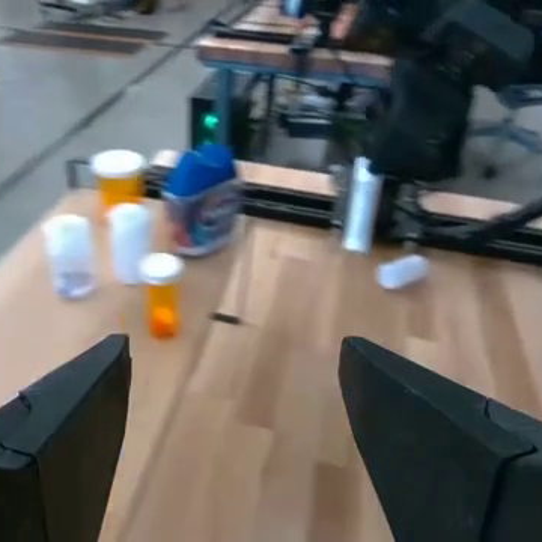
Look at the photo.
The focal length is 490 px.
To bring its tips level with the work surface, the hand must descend 33 centimetres.
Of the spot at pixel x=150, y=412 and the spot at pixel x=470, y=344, the spot at pixel x=150, y=412 is higher.
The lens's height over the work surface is 41 centimetres.
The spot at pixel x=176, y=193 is 21 centimetres above the work surface.
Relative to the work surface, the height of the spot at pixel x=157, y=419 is 15 centimetres.
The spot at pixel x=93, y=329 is 15 centimetres above the work surface.
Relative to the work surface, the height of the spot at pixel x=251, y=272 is 0 centimetres.
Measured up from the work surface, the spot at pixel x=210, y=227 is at 18 centimetres.
